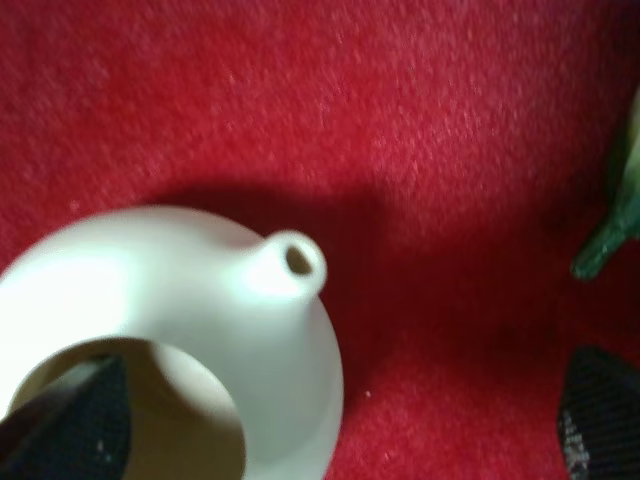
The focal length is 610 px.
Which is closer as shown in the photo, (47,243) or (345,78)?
(47,243)

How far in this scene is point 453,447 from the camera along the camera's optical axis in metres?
0.19

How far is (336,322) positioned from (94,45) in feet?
0.34

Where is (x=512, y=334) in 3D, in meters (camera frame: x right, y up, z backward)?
(0.057, -0.029, -0.182)

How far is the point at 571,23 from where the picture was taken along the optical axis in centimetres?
16.4

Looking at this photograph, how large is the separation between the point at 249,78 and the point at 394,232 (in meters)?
0.06

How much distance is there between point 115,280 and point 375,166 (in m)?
0.08

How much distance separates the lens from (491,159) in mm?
172

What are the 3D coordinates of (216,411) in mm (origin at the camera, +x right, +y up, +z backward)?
(-31, -52, -183)

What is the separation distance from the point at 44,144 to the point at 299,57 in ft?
0.24

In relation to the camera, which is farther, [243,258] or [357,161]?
[357,161]

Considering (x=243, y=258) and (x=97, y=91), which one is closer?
(x=243, y=258)

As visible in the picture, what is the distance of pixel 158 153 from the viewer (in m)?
0.17

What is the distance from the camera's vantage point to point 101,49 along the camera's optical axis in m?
0.17

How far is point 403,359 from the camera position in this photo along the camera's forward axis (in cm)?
18.3

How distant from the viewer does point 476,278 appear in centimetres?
17.8

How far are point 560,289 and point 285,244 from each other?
0.10 metres

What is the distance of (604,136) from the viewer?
0.17 meters

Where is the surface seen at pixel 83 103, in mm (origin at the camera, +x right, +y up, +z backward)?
(-65, 37, -168)

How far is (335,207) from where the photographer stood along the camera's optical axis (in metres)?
0.17

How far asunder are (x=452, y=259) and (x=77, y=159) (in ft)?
0.36
